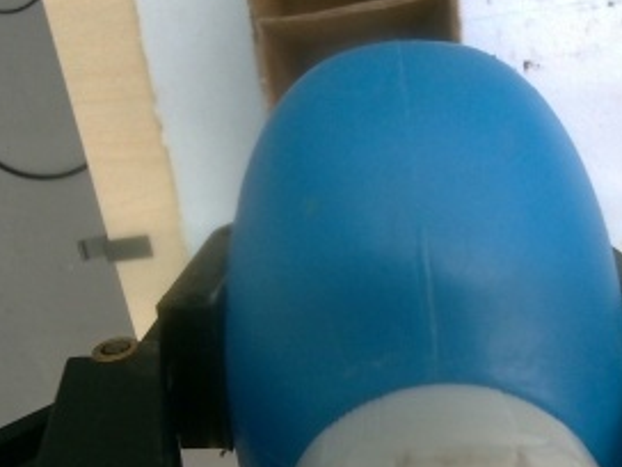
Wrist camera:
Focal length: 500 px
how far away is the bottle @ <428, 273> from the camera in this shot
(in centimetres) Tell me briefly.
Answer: Relative to the camera, the bottle @ <428, 273> sits at a depth of 6.5 cm.
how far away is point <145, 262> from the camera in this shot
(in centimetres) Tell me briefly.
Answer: Relative to the camera, point <145, 262> sits at a depth of 48.3 cm.
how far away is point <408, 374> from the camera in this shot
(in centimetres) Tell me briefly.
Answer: Relative to the camera, point <408, 374> sits at a depth of 6.1 cm.
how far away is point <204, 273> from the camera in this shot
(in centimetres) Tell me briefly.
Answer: Relative to the camera, point <204, 273> sits at a depth of 8.6 cm.
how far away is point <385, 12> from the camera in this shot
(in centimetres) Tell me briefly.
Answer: Relative to the camera, point <385, 12> sits at a depth of 24.6 cm.
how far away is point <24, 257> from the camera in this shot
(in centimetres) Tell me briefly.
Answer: Relative to the camera, point <24, 257> sits at a depth of 122.1 cm.
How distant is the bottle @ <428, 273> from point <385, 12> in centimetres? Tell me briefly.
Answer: The distance from point <385, 12> to the bottle @ <428, 273> is 21.6 cm.
